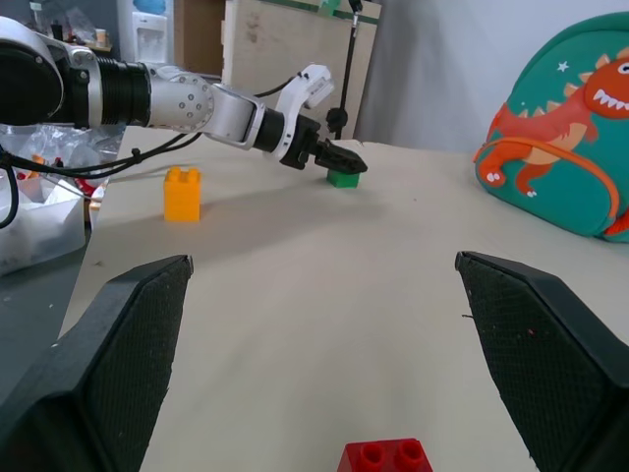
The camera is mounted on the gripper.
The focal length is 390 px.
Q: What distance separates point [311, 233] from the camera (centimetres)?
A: 38.9
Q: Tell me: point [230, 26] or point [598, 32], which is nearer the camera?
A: point [598, 32]
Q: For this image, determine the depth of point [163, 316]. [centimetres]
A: 8.3
